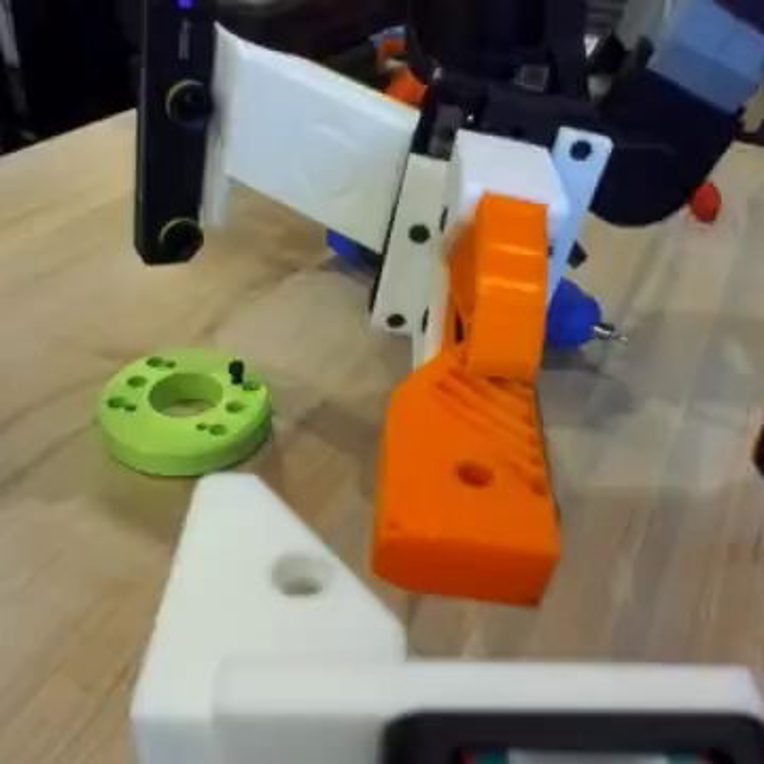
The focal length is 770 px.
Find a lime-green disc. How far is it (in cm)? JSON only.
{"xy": [183, 406], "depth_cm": 42.9}
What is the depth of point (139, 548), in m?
0.353
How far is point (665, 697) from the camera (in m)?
0.101
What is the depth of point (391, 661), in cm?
11.6
